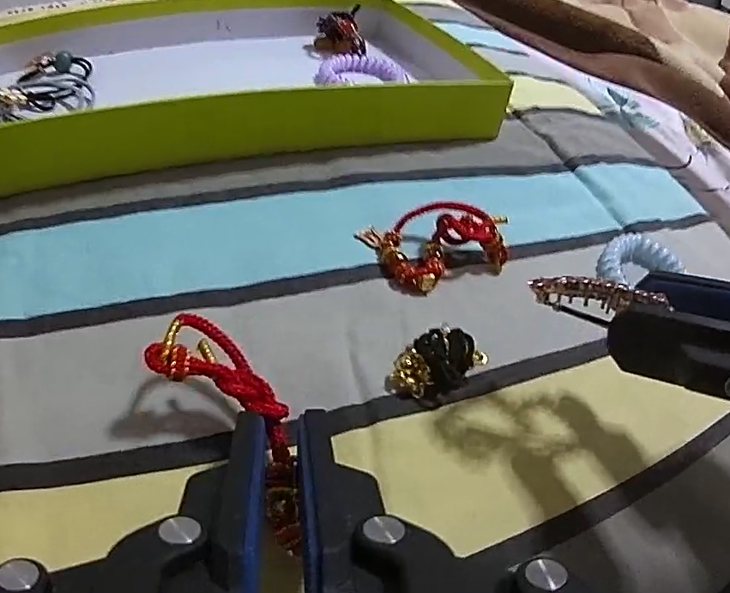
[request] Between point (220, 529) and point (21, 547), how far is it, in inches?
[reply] 2.6 inches
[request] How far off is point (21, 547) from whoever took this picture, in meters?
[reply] 0.098 meters
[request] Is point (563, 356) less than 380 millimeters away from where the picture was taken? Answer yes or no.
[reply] Yes
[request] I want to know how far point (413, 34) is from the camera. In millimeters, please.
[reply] 317 millimeters
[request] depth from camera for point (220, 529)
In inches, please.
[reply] 3.0 inches
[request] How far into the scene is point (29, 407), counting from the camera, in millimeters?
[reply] 124 millimeters
